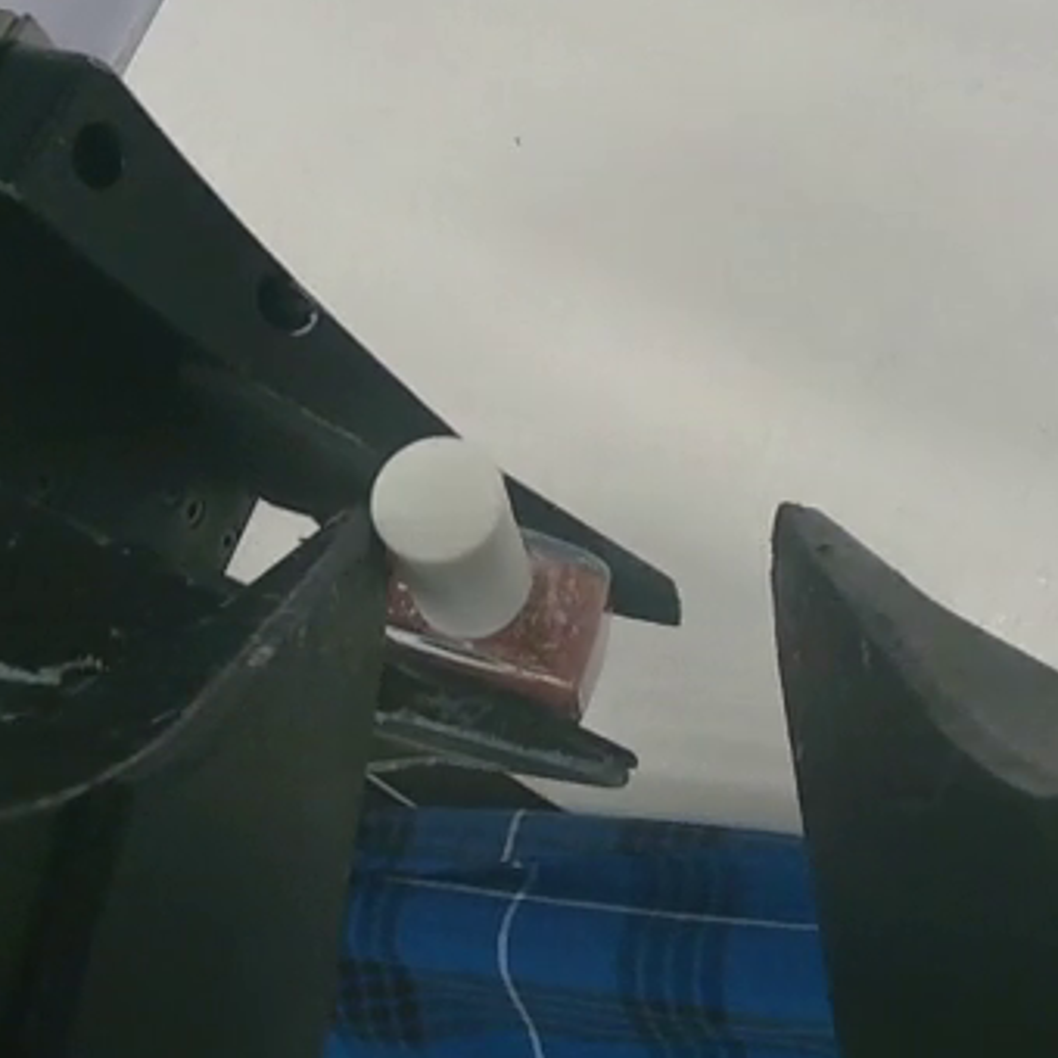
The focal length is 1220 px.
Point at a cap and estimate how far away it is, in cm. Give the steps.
Location: (443, 518)
Edges: (395, 567), (509, 510)
Apparent size = √((509 − 395)² + (567 − 510)²) = 127 px
Actual size ≈ 1.5 cm
Distance from the camera = focal length × actual size ÷ apparent size = 1220 × 1.5 ÷ 127 = 14.4 cm
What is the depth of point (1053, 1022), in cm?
6.3
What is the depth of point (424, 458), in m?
0.145
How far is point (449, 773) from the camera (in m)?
0.525
